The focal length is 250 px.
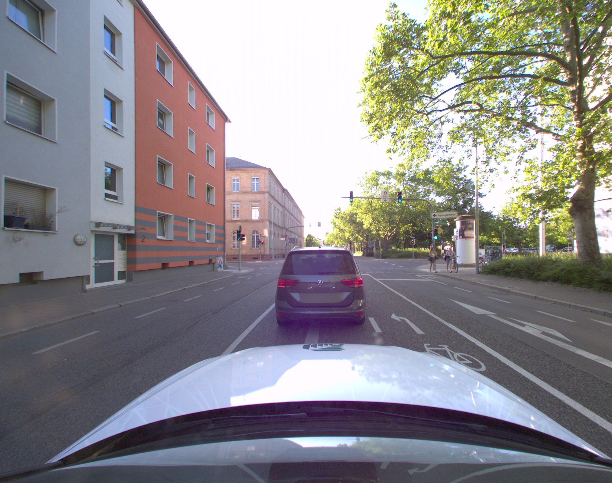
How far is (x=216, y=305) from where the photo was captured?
24.6 ft

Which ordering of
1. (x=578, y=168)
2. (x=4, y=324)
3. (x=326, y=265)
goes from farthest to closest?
(x=578, y=168)
(x=4, y=324)
(x=326, y=265)

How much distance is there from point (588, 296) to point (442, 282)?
16.4 feet

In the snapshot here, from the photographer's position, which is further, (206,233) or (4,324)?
(206,233)

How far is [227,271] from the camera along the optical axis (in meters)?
18.7

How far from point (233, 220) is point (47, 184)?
99.2 feet

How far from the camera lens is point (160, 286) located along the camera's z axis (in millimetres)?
11008

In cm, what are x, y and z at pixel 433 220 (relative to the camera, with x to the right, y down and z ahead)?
(951, -150, 1820)

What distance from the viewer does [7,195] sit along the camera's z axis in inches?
280

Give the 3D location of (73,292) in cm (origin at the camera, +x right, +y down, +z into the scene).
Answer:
(-779, 170, 883)

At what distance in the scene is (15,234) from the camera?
7.17m

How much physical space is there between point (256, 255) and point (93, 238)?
27803 mm

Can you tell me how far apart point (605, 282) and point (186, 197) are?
19012mm

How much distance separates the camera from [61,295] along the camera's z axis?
8460 mm

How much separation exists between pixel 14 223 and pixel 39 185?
129 cm

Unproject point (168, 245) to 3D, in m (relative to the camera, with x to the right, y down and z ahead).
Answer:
(-7.18, 0.21, 13.62)

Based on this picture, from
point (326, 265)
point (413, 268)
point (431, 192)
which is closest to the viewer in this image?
point (326, 265)

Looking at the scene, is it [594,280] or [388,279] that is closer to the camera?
[594,280]

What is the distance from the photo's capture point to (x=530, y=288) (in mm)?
9061

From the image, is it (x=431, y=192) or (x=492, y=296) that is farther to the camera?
(x=431, y=192)

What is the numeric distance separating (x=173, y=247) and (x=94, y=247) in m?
4.11

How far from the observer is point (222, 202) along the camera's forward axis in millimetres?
20512

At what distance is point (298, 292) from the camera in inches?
179
